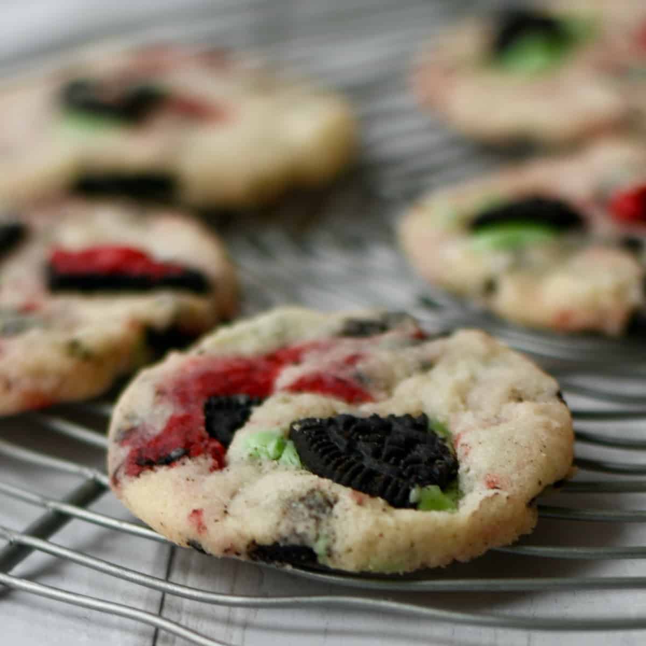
[request] Of the surface at (460, 520) and the surface at (183, 180), which lies nearer to the camera? Use a full sentence.
[reply] Looking at the surface at (460, 520) and the surface at (183, 180), what sits nearer the lens is the surface at (460, 520).
[request] What is the depth value of the cookie with green filling seen at (340, 443)? Use a full sentence.
[reply] The estimated depth of the cookie with green filling seen at (340, 443) from the camera is 9.4 inches.
[request] how far between the black cookie chunk seen at (374, 454) and the cookie with green filling seen at (340, 443)
Use a full sentence.
[reply] From the black cookie chunk seen at (374, 454) to the cookie with green filling seen at (340, 443) it is 0.2 inches.
[request] How far does the black cookie chunk seen at (374, 454) lie from the point of view of this shot? Use a full sentence.
[reply] The depth of the black cookie chunk seen at (374, 454) is 9.4 inches.
[request] Estimate the distance from the camera to the surface at (486, 392). Use a full sentence.
[reply] The distance from the camera to the surface at (486, 392) is 10.1 inches.
